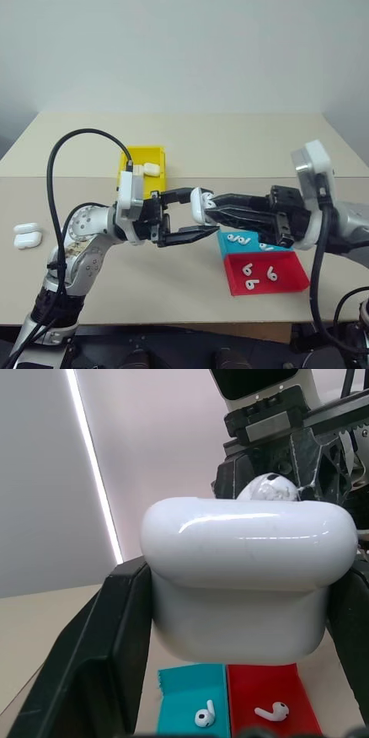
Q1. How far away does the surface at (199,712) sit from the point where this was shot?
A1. 305mm from the camera.

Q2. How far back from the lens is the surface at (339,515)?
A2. 75mm, roughly.

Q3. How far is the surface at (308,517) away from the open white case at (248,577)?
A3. About 20mm apart.

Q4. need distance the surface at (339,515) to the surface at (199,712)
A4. Looks like 278mm.

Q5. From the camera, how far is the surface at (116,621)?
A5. Maybe 70mm.

